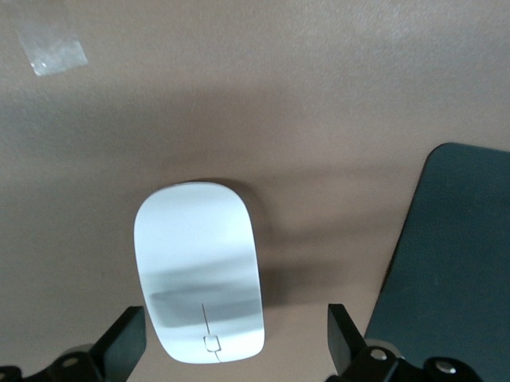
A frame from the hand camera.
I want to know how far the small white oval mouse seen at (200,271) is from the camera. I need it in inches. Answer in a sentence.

The distance between the lens and the small white oval mouse seen at (200,271) is 6.0 in.

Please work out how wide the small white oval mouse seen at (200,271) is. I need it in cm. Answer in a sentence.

The span of the small white oval mouse seen at (200,271) from edge to edge is 5.9 cm.

